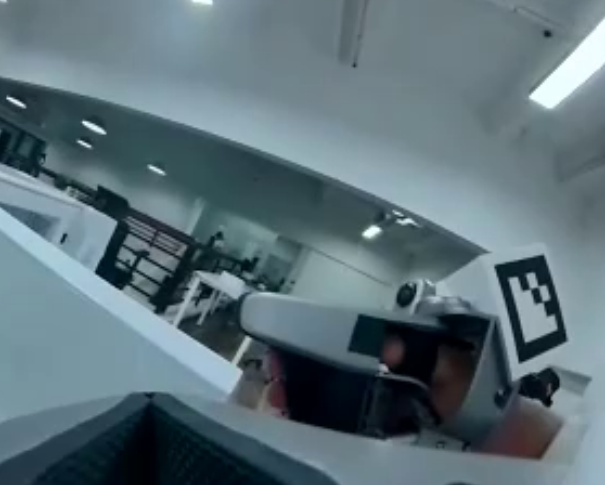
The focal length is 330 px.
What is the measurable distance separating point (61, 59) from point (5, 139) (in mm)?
1782

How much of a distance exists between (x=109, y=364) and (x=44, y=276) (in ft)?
0.172

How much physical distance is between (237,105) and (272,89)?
411mm

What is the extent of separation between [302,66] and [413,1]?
1.343 metres

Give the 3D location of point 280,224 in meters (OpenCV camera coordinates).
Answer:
(-0.309, -0.273, 5.018)

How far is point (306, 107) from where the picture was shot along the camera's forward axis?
3.481m

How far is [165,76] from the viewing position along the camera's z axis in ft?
11.316

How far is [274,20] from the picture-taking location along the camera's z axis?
3.294 m

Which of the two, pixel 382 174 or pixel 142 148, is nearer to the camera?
pixel 382 174

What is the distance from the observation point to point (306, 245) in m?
5.052

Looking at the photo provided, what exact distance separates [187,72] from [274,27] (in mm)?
1123

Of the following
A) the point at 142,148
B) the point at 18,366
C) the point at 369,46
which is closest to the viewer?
the point at 18,366

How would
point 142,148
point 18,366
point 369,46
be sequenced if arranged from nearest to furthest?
point 18,366, point 369,46, point 142,148

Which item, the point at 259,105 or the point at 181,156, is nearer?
the point at 259,105

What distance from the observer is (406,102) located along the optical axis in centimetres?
349.5

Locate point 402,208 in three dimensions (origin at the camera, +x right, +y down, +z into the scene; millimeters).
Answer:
(991, -322, 3489)

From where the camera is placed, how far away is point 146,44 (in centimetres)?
344.2

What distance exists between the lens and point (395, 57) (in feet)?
10.759

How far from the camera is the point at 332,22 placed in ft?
10.295

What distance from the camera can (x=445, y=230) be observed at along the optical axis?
138.03 inches

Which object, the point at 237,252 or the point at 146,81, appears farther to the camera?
the point at 237,252

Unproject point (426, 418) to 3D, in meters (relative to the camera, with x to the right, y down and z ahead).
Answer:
(0.077, 0.098, 0.191)

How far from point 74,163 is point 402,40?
524.9cm
